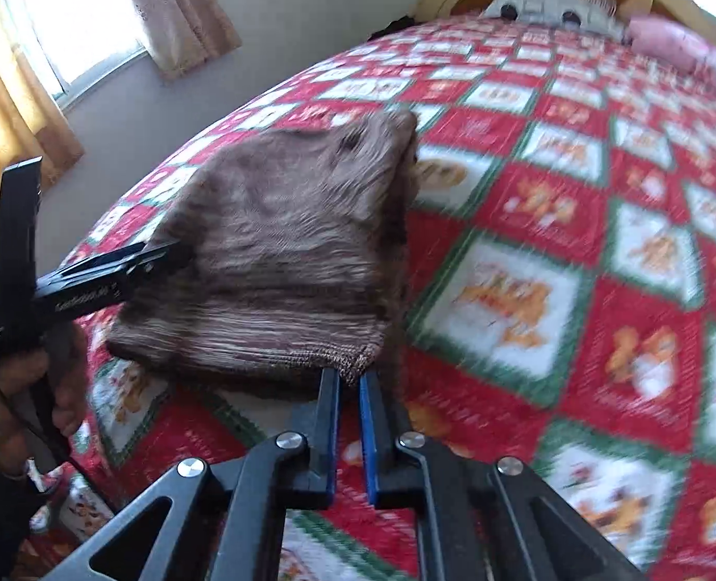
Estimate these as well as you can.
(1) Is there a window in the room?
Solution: Yes, at the upper left.
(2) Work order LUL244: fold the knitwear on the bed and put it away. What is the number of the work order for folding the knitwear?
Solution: It's LUL244.
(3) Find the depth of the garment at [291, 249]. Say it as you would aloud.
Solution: Seventeen centimetres.
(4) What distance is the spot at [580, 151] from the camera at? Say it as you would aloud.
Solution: Twenty-two centimetres.
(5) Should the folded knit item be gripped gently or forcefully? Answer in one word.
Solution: Gently
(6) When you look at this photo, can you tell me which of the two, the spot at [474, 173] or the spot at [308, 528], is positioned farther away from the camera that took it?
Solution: The spot at [474, 173].
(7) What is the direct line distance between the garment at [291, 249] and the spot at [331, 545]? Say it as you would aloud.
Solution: Fifteen centimetres.
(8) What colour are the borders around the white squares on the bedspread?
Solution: The borders around the white squares are green.
